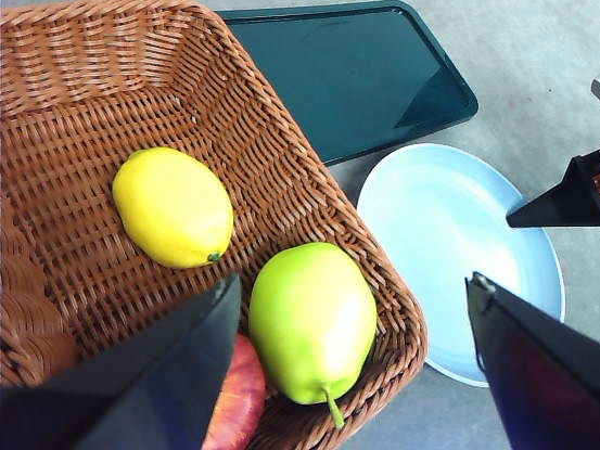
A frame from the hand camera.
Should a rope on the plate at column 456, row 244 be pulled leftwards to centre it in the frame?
yes
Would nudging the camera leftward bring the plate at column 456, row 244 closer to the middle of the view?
no
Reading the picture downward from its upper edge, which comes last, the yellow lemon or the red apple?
the red apple
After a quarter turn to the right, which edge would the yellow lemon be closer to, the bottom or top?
top
